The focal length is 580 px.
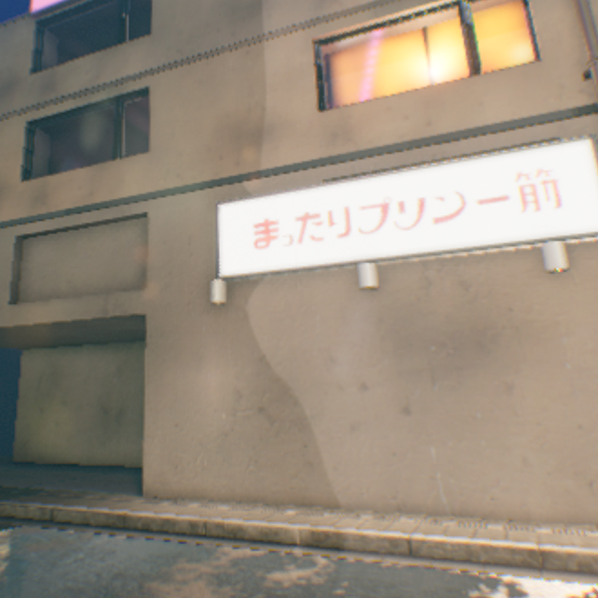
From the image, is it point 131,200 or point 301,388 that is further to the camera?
point 131,200

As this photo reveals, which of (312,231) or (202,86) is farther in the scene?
(202,86)

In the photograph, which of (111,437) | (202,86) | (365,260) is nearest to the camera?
(365,260)

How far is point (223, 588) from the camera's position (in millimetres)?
6264

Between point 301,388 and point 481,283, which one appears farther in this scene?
point 301,388

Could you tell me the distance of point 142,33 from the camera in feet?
44.2

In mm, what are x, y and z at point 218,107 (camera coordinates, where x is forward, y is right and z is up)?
(11492, -1693, 3988)

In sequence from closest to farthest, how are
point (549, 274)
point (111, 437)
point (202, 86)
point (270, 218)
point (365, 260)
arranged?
point (549, 274) < point (365, 260) < point (270, 218) < point (202, 86) < point (111, 437)

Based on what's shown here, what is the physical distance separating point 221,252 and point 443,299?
12.8 ft

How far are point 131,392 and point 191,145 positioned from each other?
7894 mm

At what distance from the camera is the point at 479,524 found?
859cm

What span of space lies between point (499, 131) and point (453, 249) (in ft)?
6.96

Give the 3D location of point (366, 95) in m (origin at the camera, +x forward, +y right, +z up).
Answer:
(11.13, 1.27, 3.99)

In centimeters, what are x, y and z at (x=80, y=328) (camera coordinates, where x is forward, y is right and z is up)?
(1338, -523, -69)

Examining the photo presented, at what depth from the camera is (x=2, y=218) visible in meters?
13.0

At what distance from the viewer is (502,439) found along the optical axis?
30.1 feet

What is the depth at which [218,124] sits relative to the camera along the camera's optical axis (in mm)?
11432

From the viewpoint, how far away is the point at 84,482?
12.3 meters

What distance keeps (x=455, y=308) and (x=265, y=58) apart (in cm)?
608

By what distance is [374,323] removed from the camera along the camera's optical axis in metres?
9.93

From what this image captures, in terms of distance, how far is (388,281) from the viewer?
32.6 ft

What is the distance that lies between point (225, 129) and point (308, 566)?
7814 millimetres

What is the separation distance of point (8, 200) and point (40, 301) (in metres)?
2.92
